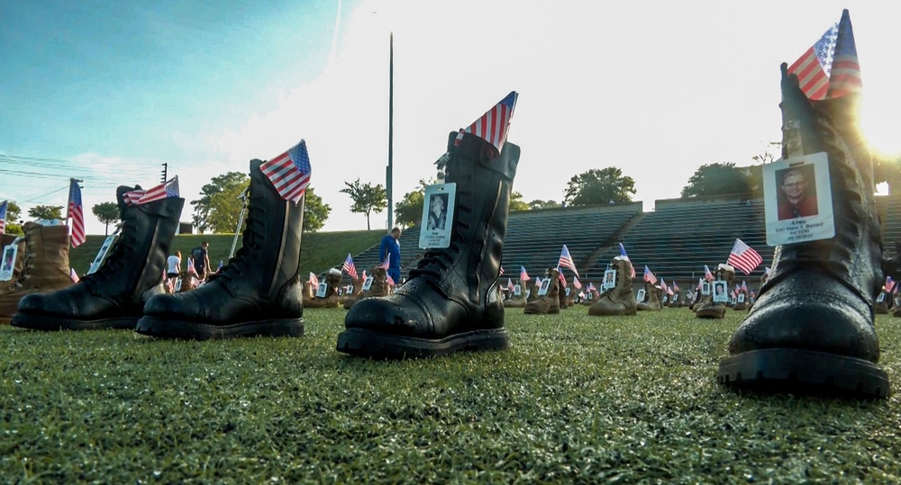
What's the z-distance of the black combat boot @ x=819, y=274 from the camera? Give it in metres.
About 0.677 m.
Find out if pixel x=817, y=347 is farther than 1 m from the camera
Return a boolean.
False
Between pixel x=806, y=124 and pixel x=116, y=301, which is nearer the lens?
Pixel x=806, y=124.
1.4 m — is the photo id card @ x=798, y=200 closer than that to the camera? Return a boolean.
True
For this image, determine the depth of pixel x=750, y=378. Give it in metres.
About 0.651 m.
Taking depth into account, what's the distance between the black combat boot @ x=819, y=274 and pixel x=817, y=347? Give it in metres.
About 0.075 m.
Give an estimate of the distance between pixel x=116, y=301 and the photo id card @ x=798, y=200. Give it in metres.
About 0.850 m.
